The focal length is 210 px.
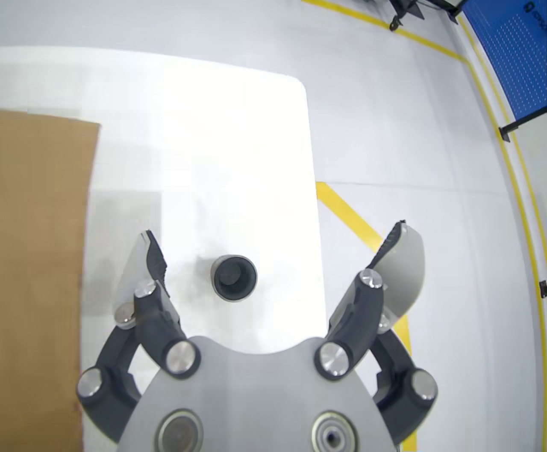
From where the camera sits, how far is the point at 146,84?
306mm

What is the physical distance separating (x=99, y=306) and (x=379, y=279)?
0.313 meters

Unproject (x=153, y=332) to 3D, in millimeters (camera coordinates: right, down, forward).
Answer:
(-38, 40, 66)

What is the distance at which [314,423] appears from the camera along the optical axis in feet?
0.146

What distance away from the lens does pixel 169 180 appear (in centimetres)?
28.9

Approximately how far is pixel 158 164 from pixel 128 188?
2.06 inches

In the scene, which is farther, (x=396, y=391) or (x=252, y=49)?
(x=252, y=49)

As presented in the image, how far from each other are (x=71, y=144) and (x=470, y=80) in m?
3.116

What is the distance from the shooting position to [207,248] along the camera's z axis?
0.941ft

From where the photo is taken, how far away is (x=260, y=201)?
0.317 m

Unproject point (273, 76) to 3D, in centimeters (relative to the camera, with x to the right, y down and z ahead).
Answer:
(1.3, -24.6, 35.8)

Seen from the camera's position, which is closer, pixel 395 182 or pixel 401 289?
pixel 401 289

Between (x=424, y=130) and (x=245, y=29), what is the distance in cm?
140.9

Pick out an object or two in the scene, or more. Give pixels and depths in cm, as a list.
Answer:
- cylinder (234,278): 23.6 cm

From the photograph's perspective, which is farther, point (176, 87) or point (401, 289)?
point (176, 87)

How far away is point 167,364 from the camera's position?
0.054 m

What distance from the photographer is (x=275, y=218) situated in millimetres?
318

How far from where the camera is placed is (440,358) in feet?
3.183
